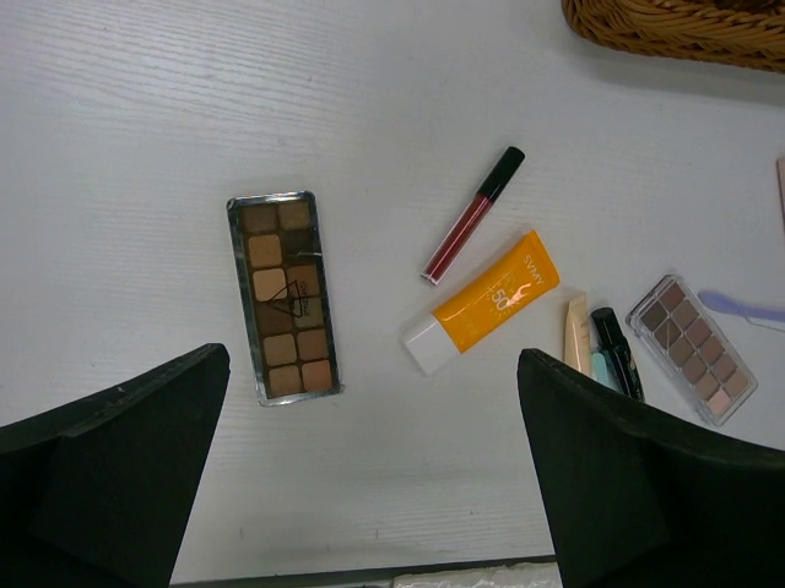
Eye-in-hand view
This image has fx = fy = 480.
Q1. How would the fingertips need to move, in millimetres along the camera axes x forward, y right, z up, to reach the red lip gloss? Give x, y, z.
A1. (160, 71, 87)

Q2. Give the vector from the gripper fingertips to the beige tube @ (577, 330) in millimetres, in the camera frame with x forward, y right, z up.
A2. (186, 139, -3)

